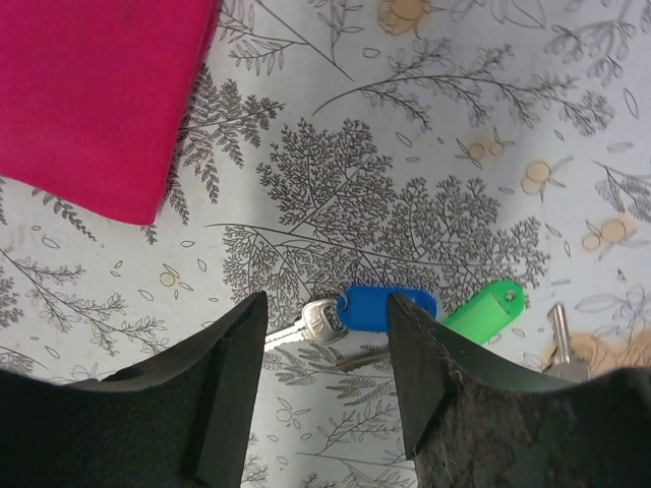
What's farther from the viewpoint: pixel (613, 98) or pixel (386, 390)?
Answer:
Pixel (386, 390)
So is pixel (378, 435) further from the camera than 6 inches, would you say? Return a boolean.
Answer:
True
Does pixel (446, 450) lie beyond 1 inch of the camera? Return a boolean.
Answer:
True
